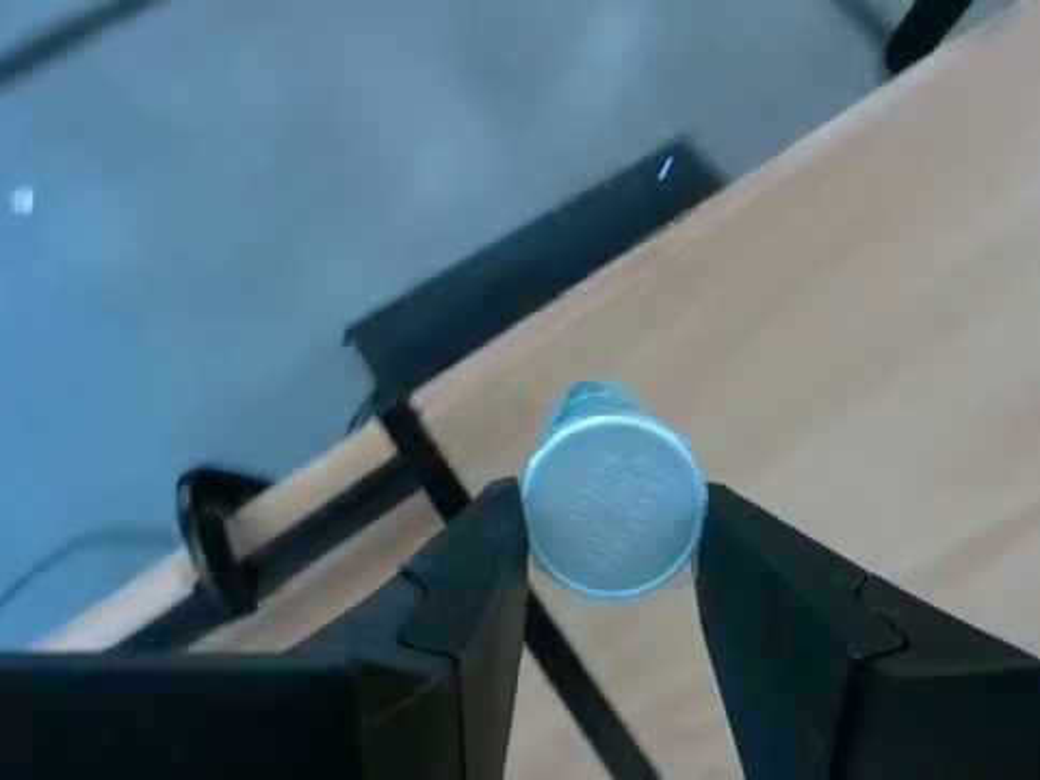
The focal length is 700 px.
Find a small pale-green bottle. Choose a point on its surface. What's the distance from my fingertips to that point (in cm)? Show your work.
Where the fingertips would meet: at (623, 518), depth: about 11.0 cm
Small pale-green bottle: at (609, 503), depth: about 10.0 cm
Ahead = object depth - fingertip depth = 10.0 - 11.0 = -1.0 cm
Right of the fingertips: about -0.3 cm
Down from the fingertips: about -0.4 cm
Distance = sqrt(ahead^2 + right^2 + down^2) = sqrt((-1.0)^2 + (-0.3)^2 + (-0.4)^2) = 1.1 cm
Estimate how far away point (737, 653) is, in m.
0.085
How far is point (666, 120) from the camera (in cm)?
133.4
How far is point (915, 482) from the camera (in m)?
0.232
